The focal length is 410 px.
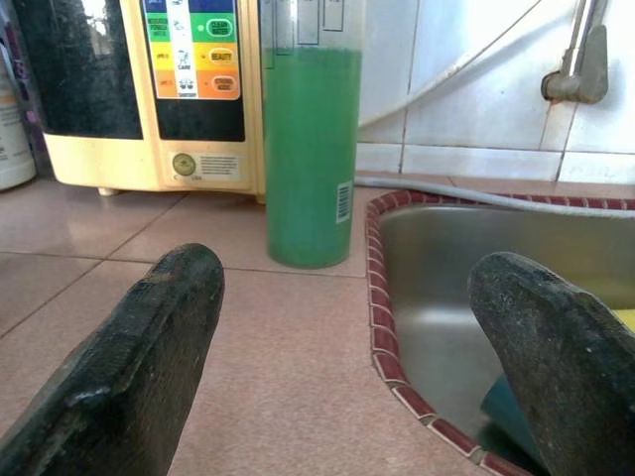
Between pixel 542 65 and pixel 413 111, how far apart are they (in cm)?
14.4

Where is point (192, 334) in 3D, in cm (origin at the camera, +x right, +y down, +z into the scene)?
(-2.6, 2.0, 8.1)

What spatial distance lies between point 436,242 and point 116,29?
1.115 feet

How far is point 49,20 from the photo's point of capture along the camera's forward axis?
0.30m

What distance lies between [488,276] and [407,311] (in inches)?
13.63

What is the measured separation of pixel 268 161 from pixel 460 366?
288 mm

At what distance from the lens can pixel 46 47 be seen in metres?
0.30

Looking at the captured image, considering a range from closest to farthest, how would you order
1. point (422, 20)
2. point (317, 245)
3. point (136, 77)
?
1. point (317, 245)
2. point (136, 77)
3. point (422, 20)

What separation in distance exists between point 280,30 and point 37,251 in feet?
0.73

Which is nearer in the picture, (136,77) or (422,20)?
(136,77)

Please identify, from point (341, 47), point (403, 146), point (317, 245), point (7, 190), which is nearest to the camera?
point (341, 47)

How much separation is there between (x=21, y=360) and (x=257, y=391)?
0.363ft

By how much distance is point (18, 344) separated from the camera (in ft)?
0.62

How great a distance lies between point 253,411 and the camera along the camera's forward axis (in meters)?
0.16

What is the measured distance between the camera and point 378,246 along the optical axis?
0.31 metres

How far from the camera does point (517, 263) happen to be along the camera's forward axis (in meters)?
0.09

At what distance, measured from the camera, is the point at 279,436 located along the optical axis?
147 millimetres

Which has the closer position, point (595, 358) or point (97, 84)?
point (595, 358)

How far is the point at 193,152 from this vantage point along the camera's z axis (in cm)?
32.3

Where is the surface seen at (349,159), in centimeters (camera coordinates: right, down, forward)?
(1.8, -4.8, 25.0)

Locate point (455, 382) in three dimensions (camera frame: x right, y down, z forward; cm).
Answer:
(12.8, 13.9, 38.0)

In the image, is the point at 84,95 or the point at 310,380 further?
the point at 84,95

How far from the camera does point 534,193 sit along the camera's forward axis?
0.44m
